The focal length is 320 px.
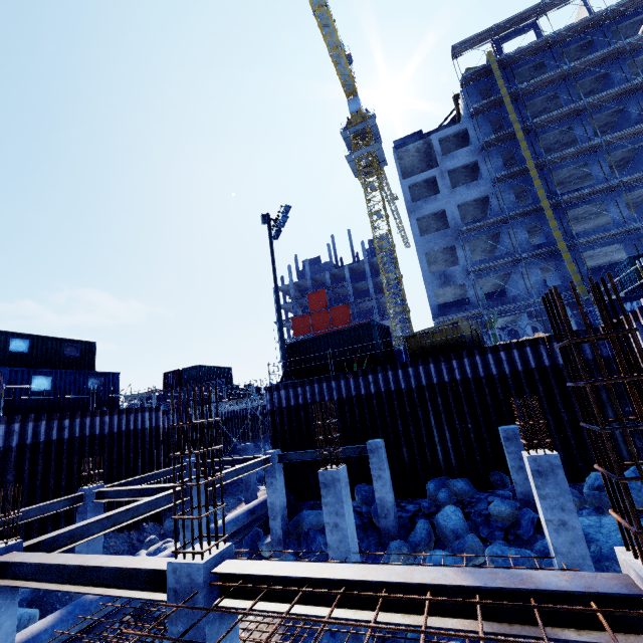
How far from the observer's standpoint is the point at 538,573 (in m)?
3.06

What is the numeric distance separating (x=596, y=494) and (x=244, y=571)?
1121cm

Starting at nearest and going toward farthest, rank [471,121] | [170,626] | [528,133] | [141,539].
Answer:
[170,626] → [141,539] → [528,133] → [471,121]

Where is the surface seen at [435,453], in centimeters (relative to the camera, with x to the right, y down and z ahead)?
(514, 595, 1448)

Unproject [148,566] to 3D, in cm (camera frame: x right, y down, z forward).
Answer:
(-244, 345, 454)

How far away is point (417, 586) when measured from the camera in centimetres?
331

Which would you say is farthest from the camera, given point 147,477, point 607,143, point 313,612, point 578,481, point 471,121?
point 471,121

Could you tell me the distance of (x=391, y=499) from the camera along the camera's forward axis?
41.1ft

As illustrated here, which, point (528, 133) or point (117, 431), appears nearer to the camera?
point (117, 431)

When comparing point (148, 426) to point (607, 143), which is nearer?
point (148, 426)

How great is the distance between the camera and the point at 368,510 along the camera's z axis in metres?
13.8

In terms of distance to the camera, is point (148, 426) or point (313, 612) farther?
point (148, 426)

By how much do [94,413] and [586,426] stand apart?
20785 mm

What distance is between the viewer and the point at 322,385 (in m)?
17.2

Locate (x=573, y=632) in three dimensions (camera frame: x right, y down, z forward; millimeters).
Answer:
(2163, 2673, 2764)

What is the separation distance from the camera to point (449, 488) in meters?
13.4

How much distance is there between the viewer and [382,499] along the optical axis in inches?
496

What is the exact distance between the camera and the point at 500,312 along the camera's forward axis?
2859 centimetres

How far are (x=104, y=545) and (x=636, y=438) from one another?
23.5 meters

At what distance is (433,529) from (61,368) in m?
23.2

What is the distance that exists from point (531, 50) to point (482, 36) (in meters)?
5.25

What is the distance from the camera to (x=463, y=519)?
11312 mm

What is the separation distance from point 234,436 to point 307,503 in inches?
746
